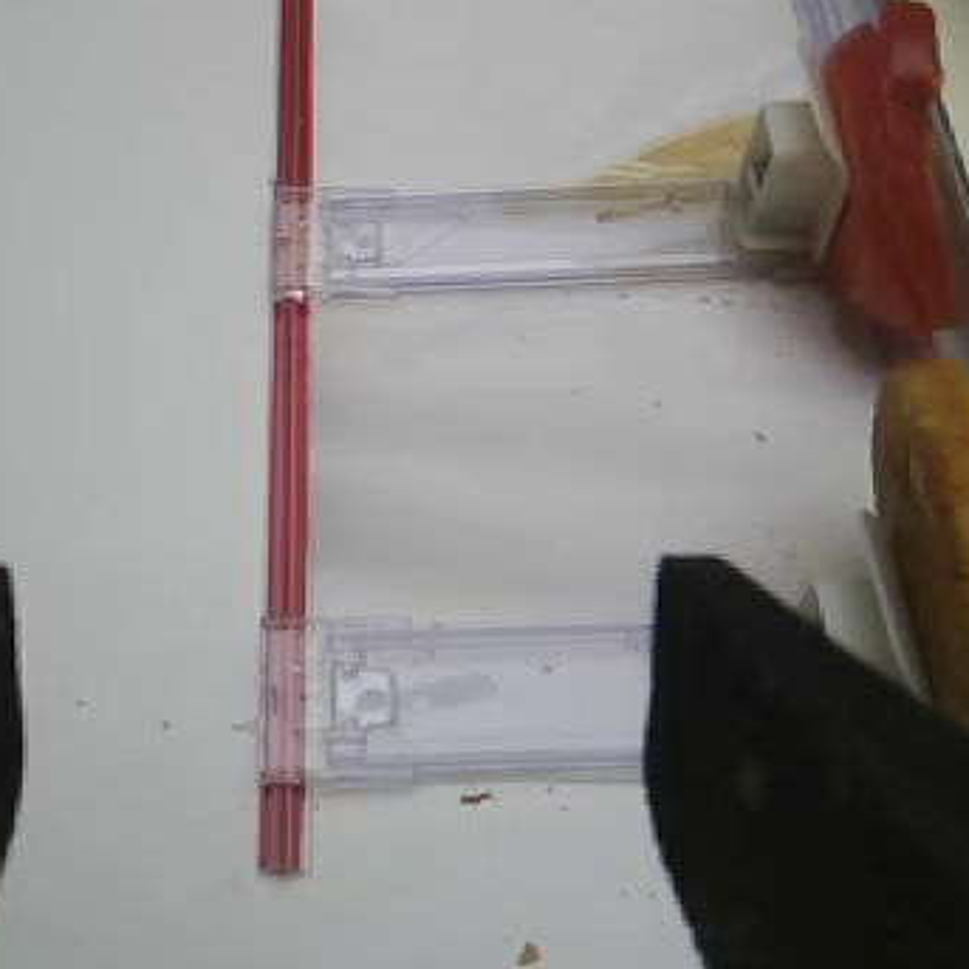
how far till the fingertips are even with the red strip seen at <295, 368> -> 9.9 in.
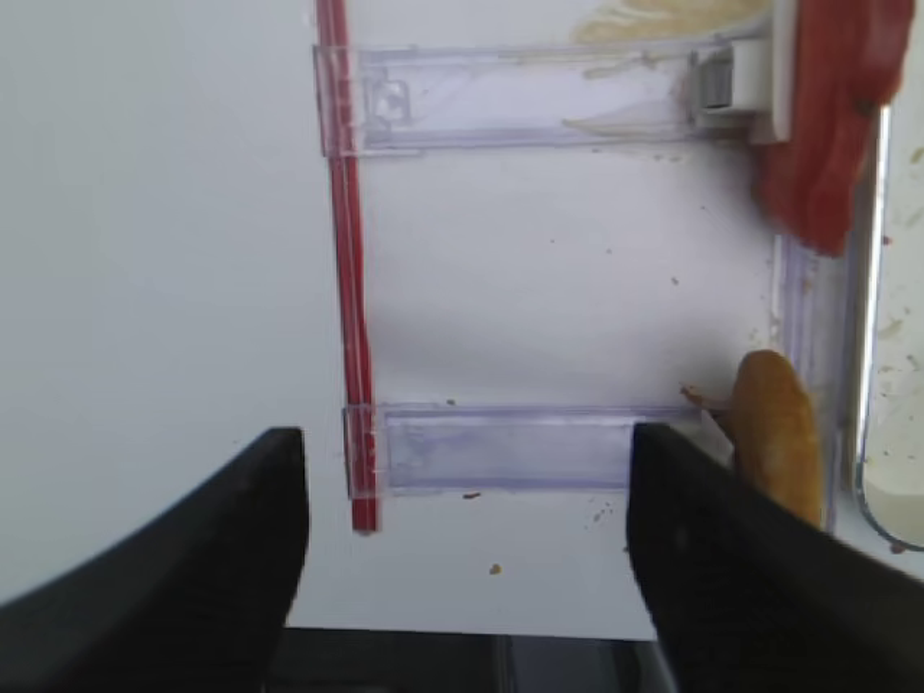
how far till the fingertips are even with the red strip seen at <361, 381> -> 6.0 in.
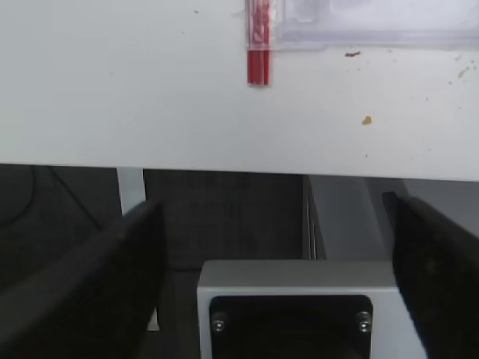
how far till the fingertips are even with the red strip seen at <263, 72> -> 4.0 in.
